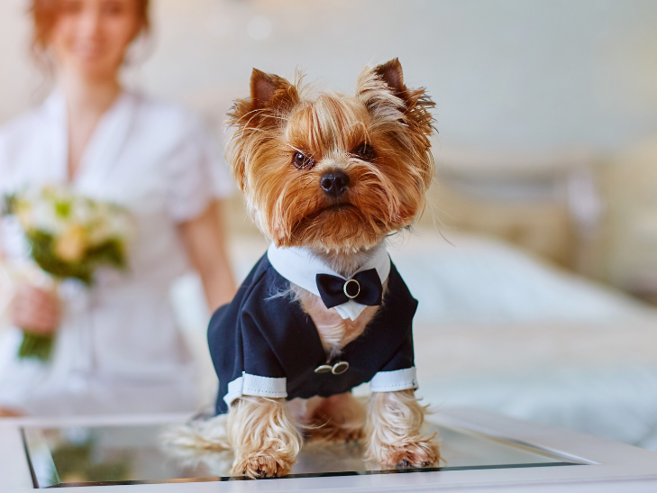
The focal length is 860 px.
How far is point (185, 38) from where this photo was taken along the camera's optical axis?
3.47 metres

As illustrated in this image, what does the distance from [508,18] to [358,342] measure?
3.37 metres

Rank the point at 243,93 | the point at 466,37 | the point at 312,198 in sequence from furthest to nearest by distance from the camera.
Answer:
the point at 466,37 > the point at 243,93 > the point at 312,198

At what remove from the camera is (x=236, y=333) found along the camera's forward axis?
2.49 feet

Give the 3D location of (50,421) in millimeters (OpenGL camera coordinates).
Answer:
(-350, -219, -1077)

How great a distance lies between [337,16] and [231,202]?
96 cm

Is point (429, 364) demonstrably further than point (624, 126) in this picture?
No

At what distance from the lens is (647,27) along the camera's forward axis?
4010 millimetres

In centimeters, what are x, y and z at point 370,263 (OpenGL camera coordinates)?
(4, -2, -76)

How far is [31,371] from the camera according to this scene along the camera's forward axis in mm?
1615

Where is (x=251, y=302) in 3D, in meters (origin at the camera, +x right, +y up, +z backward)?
(-0.07, -0.05, -0.76)

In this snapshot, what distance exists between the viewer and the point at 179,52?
3.46 meters

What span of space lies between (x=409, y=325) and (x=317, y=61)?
296 centimetres

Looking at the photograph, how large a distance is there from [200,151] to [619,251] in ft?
9.11

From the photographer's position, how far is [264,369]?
2.42ft

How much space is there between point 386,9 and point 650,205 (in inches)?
60.8

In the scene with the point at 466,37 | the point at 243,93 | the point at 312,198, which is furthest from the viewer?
the point at 466,37

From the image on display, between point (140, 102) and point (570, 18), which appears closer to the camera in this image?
point (140, 102)

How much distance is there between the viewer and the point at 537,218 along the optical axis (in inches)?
147

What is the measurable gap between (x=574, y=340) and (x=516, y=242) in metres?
1.42

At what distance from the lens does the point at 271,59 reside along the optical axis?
11.7 ft

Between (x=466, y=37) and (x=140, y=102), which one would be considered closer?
(x=140, y=102)

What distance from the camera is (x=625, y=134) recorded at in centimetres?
402
